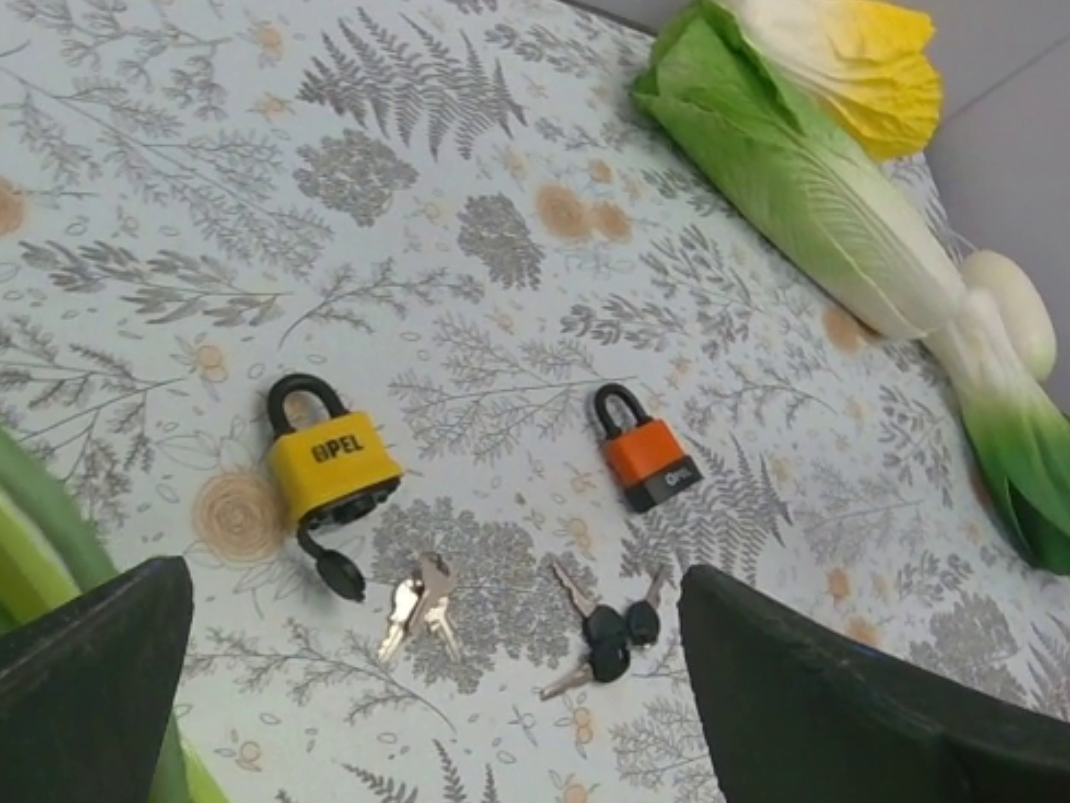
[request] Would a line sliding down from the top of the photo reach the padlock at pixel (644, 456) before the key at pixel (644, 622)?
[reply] yes
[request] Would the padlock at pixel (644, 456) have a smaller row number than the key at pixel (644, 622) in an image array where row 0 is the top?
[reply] yes
